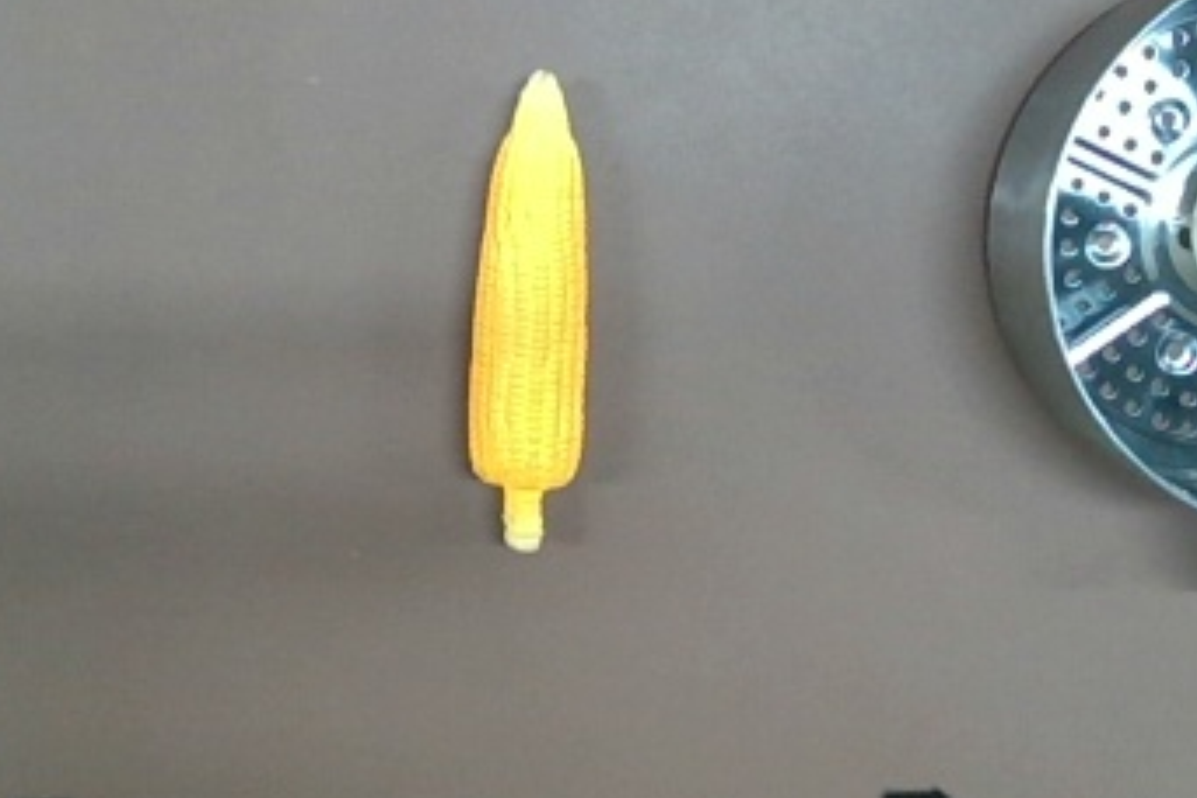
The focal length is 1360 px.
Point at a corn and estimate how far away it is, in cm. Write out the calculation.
Location: (533, 285)
Endpoints: (528, 85), (528, 551)
Apparent size = 551 − 85 = 466 px
Physical size ≈ 20.3 cm
Depth = focal length × physical size ÷ apparent size = 1360 × 20.3 ÷ 466 = 59.2 cm
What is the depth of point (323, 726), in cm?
63.8
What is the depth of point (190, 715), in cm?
63.8
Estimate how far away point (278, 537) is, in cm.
62.7
